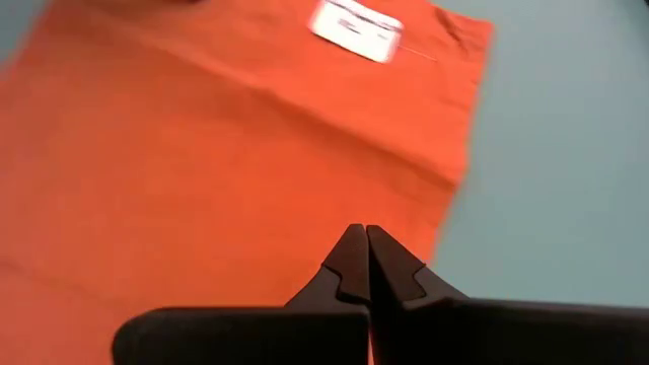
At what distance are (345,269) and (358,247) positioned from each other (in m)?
0.013

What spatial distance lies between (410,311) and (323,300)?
1.5cm

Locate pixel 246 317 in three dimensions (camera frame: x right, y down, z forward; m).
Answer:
(-0.008, 0.014, 0.034)

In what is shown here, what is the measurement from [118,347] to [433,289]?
52 millimetres

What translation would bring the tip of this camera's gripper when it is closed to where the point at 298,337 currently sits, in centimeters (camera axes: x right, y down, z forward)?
(-1.3, -0.3, -7.6)

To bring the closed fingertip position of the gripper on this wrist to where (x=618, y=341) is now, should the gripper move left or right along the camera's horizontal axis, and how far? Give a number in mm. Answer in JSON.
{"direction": "right", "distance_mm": 20}

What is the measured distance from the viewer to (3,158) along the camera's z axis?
0.174 metres

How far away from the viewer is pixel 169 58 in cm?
20.8

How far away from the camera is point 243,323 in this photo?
0.109ft

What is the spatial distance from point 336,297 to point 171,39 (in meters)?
0.214

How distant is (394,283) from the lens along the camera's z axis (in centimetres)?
6.7

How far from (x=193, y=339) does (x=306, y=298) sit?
29 millimetres

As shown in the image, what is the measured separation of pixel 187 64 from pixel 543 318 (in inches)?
8.91

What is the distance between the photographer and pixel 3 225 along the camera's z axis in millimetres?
165

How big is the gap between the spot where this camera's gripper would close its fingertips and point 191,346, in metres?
0.079

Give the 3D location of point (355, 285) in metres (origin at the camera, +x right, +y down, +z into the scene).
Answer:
(0.006, 0.020, 0.066)

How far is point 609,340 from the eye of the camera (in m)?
0.034

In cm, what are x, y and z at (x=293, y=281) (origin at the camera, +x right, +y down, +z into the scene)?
(-1.8, 5.4, 18.4)

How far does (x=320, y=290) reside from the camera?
0.063 metres

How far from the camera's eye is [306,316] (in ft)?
0.113

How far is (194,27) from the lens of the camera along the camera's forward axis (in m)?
0.215
